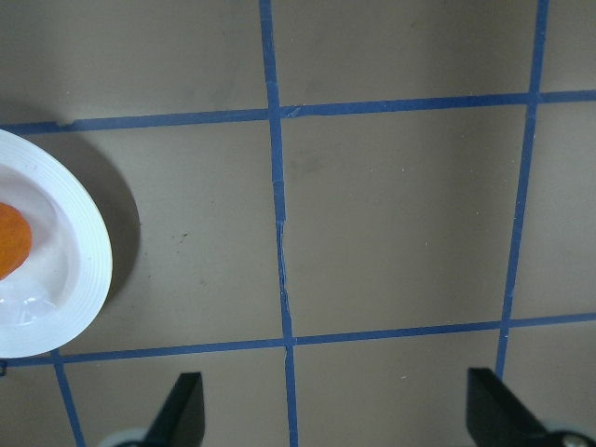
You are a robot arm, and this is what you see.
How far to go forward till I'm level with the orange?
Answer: around 22.0 cm
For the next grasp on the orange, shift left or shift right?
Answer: left
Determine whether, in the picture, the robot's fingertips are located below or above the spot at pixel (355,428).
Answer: above
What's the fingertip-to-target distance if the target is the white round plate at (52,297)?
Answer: around 35.8 cm
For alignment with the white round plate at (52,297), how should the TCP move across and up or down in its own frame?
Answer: left by 25.1 cm; down by 3.6 cm
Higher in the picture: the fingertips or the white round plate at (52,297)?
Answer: the white round plate at (52,297)
